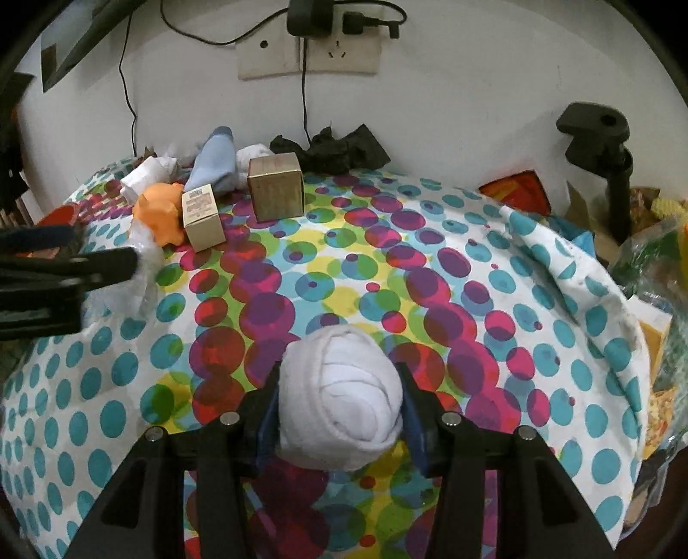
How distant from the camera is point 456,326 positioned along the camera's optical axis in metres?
0.148

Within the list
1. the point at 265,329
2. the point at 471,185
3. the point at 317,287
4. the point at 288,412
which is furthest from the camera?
the point at 471,185

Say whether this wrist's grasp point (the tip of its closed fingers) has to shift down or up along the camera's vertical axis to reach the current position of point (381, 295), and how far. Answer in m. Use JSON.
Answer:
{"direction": "up", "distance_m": 0.037}

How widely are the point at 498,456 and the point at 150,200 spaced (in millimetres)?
277

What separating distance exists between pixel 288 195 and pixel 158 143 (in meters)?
0.360

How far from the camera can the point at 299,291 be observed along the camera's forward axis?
6.48 inches

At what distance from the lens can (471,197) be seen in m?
0.252

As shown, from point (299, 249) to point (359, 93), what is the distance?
7.63 inches

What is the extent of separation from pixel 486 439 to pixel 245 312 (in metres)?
0.141

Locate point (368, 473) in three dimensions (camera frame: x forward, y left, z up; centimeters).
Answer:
(9.8, -1.3, -7.8)

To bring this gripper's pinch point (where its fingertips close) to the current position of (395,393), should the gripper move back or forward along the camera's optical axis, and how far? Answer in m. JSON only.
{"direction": "back", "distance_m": 0.042}

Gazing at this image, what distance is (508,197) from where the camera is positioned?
24.5 centimetres

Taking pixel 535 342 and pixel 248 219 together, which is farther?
pixel 248 219

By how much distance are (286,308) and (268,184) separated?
101 millimetres

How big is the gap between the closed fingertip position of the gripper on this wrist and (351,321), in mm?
31

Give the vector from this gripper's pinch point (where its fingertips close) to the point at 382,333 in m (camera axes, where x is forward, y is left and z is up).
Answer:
(0.016, -0.023, 0.016)

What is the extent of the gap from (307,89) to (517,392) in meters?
0.340

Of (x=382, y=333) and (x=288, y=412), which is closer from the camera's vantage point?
(x=288, y=412)

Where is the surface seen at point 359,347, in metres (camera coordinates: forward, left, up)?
(0.095, -0.007, -0.018)

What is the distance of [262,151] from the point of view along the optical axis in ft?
0.727

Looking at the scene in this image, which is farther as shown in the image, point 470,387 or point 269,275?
point 269,275

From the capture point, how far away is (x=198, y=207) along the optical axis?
0.595 ft

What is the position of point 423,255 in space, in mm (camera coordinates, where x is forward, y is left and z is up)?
(187, -62, 30)

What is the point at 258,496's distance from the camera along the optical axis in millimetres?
88

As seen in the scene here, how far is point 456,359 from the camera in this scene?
0.439ft

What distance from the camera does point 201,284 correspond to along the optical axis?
0.554 ft

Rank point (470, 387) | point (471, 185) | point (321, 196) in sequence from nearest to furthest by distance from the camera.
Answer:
point (470, 387) → point (321, 196) → point (471, 185)
